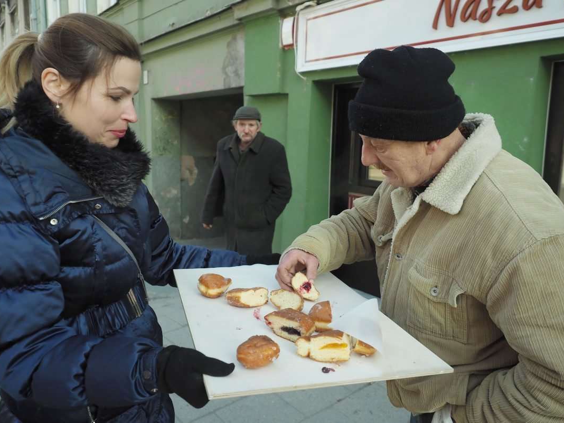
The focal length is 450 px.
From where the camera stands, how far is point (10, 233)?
1.12m

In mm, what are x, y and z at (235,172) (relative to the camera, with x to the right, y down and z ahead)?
(-510, -420, 4892)

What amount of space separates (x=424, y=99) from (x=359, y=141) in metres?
3.85

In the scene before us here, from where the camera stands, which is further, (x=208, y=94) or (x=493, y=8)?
(x=208, y=94)

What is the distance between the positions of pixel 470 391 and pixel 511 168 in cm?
66

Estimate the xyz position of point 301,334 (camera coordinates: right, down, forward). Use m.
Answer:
(0.06, 0.39, 1.44)

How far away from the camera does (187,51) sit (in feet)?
23.6

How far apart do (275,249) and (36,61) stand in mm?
4592

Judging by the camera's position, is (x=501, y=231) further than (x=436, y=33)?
No

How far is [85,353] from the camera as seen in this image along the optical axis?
3.65 feet

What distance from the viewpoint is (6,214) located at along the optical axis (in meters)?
1.13

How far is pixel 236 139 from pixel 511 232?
4021 mm

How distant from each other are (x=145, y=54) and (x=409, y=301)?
8.28 metres

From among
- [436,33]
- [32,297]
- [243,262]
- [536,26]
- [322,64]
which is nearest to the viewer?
[32,297]

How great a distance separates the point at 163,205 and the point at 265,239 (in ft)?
13.4

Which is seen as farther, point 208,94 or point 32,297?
point 208,94

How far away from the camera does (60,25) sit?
138 centimetres

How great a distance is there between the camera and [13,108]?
1.32m

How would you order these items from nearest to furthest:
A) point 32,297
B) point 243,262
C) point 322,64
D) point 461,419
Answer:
point 32,297
point 461,419
point 243,262
point 322,64

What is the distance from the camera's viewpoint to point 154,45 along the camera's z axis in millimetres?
8033

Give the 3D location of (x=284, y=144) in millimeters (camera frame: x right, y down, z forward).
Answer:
(35, -829, 5556)

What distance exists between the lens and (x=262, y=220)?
15.8 feet

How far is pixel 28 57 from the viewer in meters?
1.44
